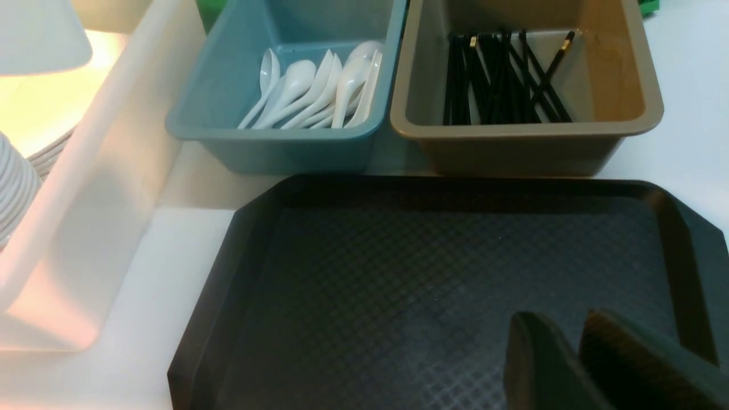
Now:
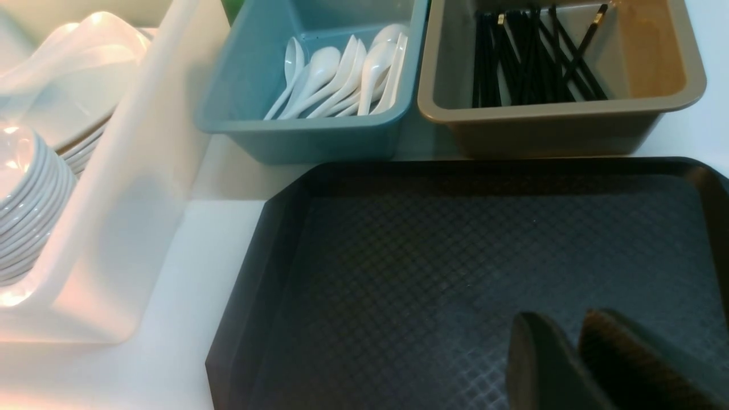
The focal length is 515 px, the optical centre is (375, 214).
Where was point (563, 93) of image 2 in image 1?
[530, 114]
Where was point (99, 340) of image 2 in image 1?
[57, 348]
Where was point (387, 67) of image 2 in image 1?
[362, 83]
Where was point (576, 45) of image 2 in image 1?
[544, 70]
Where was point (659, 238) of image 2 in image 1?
[618, 257]
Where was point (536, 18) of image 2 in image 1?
[507, 42]
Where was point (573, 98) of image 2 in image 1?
[539, 119]
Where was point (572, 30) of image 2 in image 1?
[540, 55]
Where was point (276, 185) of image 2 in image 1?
[247, 195]
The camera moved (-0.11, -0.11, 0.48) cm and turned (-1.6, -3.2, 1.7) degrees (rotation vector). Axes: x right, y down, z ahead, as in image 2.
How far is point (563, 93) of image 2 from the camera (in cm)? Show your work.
Match in image 1: (530, 114)
Lens distortion: small
With the camera's turn undone = (530, 114) rotated by (1.6, 3.2, -1.7) degrees = (560, 92)
Disparity in x = 560 - 563 = -3 px, too small to triangulate
Estimated depth ≈ 53.9 cm
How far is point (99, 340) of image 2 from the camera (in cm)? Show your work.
Match in image 1: (57, 348)
Lens distortion: small
With the camera's turn undone = (57, 348) rotated by (1.6, 3.2, -1.7) degrees = (101, 337)
Disparity in y = 337 - 340 = -3 px, too small to triangulate
Estimated depth ≈ 49.8 cm
